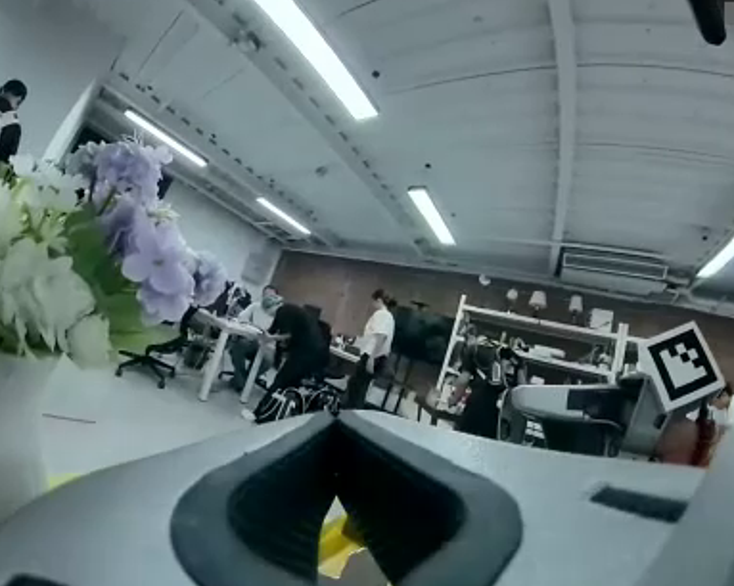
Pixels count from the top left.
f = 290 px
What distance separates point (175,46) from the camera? 1.78 metres
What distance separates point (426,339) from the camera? 4.41 metres
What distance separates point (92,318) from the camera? 0.13 metres
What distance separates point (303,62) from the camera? 1.89 metres
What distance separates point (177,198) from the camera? 4.11 metres
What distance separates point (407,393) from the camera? 4.31 metres
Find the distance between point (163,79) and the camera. 2.23 metres
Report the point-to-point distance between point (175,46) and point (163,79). 0.66 metres
